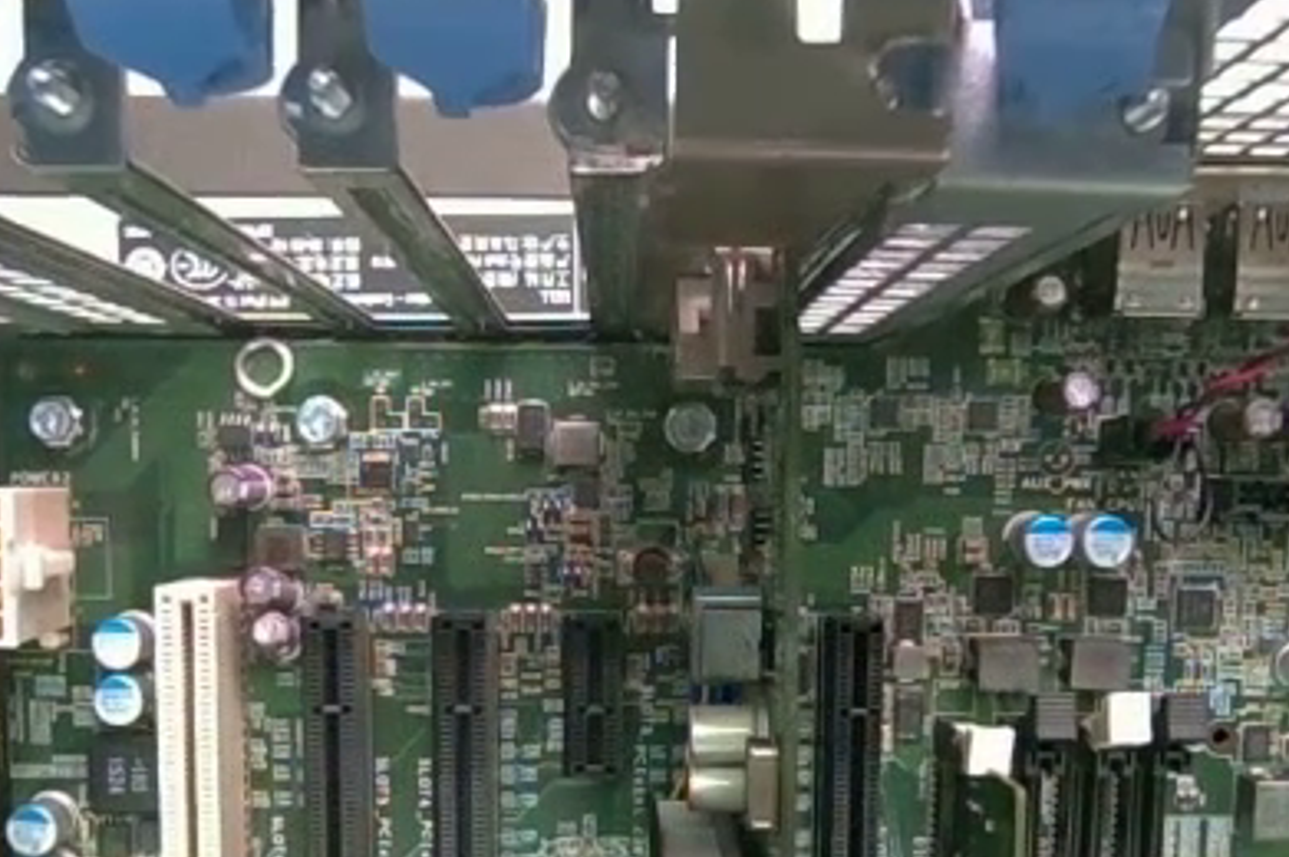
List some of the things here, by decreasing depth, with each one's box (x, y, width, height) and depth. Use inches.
- cylindrical capacitor: [1002, 511, 73, 59]; 8.1 in
- cylindrical capacitor: [3, 791, 76, 66]; 8.0 in
- cylindrical capacitor: [89, 610, 66, 62]; 7.9 in

